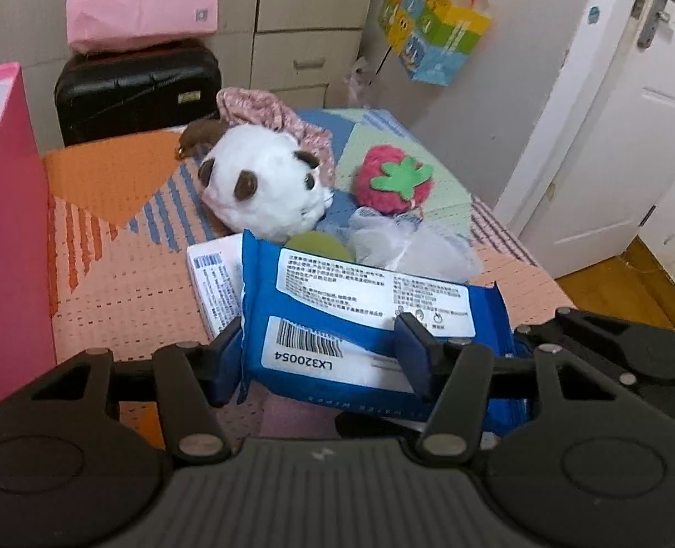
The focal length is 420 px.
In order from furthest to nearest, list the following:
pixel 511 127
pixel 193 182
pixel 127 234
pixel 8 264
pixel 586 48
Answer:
pixel 511 127 > pixel 586 48 > pixel 193 182 > pixel 127 234 > pixel 8 264

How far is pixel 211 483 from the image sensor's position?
0.169ft

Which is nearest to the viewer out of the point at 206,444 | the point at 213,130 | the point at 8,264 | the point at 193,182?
the point at 206,444

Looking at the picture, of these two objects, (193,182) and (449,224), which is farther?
(449,224)

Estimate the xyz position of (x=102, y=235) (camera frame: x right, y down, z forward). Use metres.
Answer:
(-0.163, -0.023, 0.255)

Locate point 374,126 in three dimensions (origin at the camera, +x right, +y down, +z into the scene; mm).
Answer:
(40, -154, 418)

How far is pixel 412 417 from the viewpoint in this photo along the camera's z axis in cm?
15.6

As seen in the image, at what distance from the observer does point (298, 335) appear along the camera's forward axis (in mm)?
158

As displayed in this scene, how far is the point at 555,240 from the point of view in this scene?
3.425ft

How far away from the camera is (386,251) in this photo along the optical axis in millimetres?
241

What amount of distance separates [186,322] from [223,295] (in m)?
0.032

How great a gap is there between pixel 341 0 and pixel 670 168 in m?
1.224

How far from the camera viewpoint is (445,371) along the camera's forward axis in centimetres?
11.0

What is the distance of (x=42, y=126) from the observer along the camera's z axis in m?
0.799

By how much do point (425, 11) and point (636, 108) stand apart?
0.541 m

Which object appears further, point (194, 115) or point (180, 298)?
point (194, 115)

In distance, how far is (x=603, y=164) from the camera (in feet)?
2.777

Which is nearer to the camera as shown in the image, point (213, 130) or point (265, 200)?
point (265, 200)

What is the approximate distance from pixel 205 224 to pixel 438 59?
2.293 feet

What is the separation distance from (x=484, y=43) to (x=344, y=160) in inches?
23.96

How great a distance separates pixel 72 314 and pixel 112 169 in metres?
0.142

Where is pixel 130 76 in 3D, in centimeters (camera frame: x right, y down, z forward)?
(-40.2, -37.6, 66.6)

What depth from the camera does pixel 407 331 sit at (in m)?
0.142
